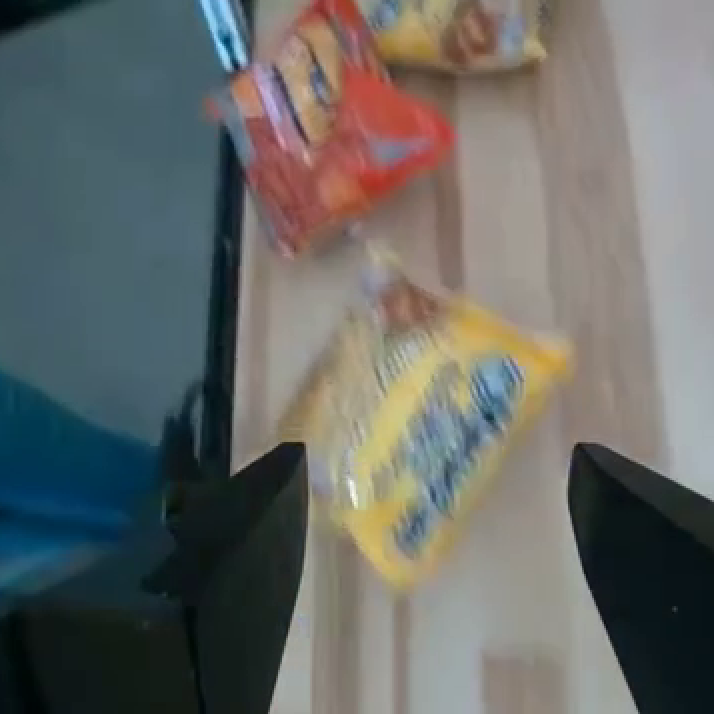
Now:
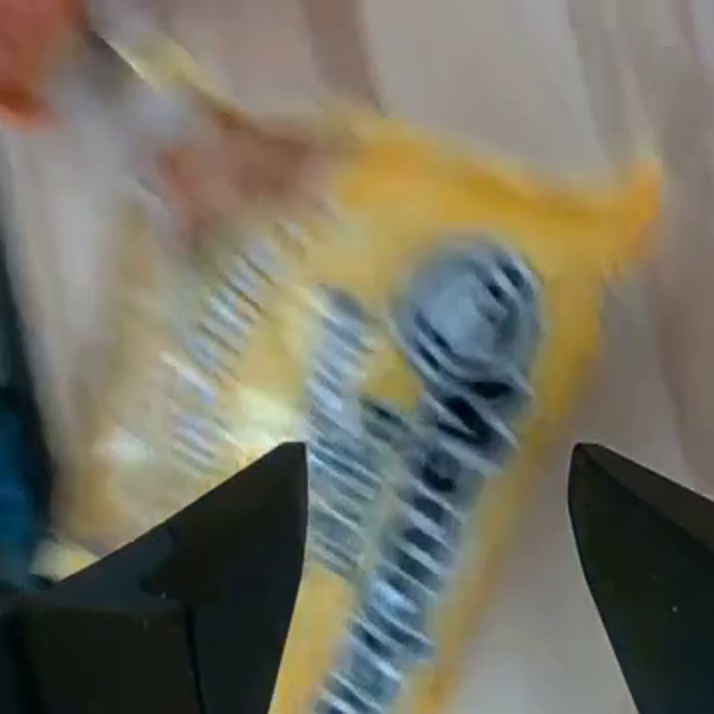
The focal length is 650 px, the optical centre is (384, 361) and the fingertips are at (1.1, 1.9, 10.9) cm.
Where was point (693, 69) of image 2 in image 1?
[587, 315]
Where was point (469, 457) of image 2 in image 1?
[486, 437]
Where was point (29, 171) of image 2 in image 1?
[263, 275]
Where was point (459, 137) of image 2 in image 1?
[499, 317]
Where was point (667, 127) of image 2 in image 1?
[576, 336]
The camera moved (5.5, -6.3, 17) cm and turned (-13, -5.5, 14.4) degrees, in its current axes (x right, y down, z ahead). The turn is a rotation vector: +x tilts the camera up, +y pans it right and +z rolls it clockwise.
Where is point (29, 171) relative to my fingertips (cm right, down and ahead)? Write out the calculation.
Match in image 1: (263, 275)
Lens distortion: small
With the camera's turn undone = (263, 275) rotated by (13, 5.5, -14.4) degrees = (285, 149)
Disparity in x = 285 - 29 = 256 px
Pixels from centre = 285 - 384 = -99 px
Depth = (focal length × move right - pixels from centre × move ahead) / disparity = (650 × 5.5 - (-99) × 17) / 256 = (3575 - (-1683)) / 256 = 5258 / 256 = 20.5 cm
Right of the camera ≈ -11.4 cm
Down from the camera ≈ -6.1 cm
From the fingertips = (right, down, depth) - fingertips = (-11.4, -6.1, 20.5) - (1.1, 1.9, 10.9) = (-12.5, -8.0, 9.6) cm
Between the fingers? no
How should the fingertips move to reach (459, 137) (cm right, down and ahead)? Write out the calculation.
Match in image 1: (499, 317)
Lens distortion: small
With the camera's turn undone = (499, 317) rotated by (13, 5.5, -14.4) degrees = (536, 125)
Disparity in x = 536 - 459 = 77 px
Pixels from centre = 536 - 384 = 152 px
Depth = (focal length × move right - pixels from centre × move ahead) / disparity = (650 × 5.5 - 152 × 17) / 77 = (3575 - 2584) / 77 = 991 / 77 = 12.9 cm
Right of the camera = (x - centre x) × depth / focal length = (459 - 384) × 12.9 / 650 = 1.5 cm
Down from the camera = (y - centre y) × depth / focal length = (137 - 361) × 12.9 / 650 = -4.4 cm
From the fingertips = (right, down, depth) - fingertips = (1.5, -4.4, 12.9) - (1.1, 1.9, 10.9) = (0.4, -6.3, 2.0) cm
Between the fingers? no
